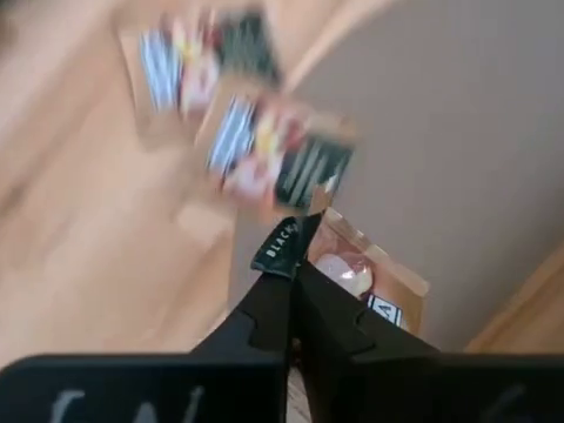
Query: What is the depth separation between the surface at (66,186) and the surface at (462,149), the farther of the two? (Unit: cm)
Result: 3.5 centimetres.
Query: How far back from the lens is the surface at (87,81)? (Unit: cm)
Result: 18.3 centimetres.
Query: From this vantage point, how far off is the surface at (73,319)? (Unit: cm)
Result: 17.4 centimetres.
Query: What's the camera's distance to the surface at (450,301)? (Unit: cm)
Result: 20.5 centimetres.
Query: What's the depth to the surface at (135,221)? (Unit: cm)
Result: 18.2 centimetres.
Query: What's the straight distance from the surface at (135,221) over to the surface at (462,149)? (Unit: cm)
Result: 17.6 centimetres.
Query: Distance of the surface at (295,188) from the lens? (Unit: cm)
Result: 19.1 centimetres.
